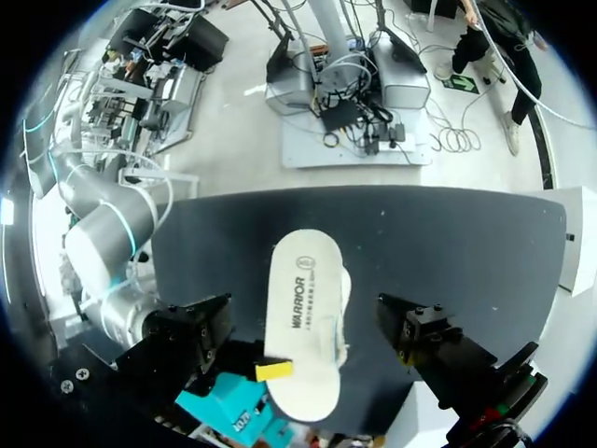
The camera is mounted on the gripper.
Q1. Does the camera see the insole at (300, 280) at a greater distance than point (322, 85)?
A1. no

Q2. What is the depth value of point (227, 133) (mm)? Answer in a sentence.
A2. From where the picture was taken, point (227, 133) is about 1269 mm away.

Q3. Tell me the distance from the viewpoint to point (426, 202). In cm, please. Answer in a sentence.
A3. Seen from the camera, point (426, 202) lies at a depth of 26.0 cm.

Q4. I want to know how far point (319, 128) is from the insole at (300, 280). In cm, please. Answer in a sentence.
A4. In the real scene, point (319, 128) and the insole at (300, 280) are separated by 97.6 cm, point to point.

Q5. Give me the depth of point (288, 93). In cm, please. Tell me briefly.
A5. The camera is separated from point (288, 93) by 76.7 cm.

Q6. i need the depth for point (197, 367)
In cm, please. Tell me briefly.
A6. Looking through the camera, point (197, 367) is about 5.6 cm away.

